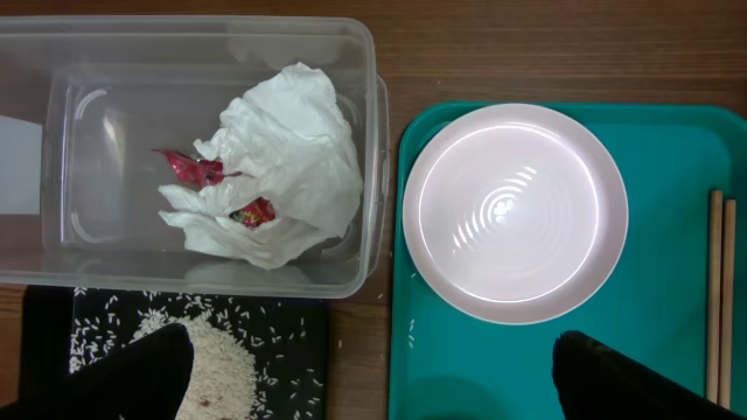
If the wrist turned the camera away from the white plate near (x=515, y=205), would it be turning right or left? Answer: left
If you had to point to where the white plate near (x=515, y=205) isn't, would you point right or left of centre? Answer: left
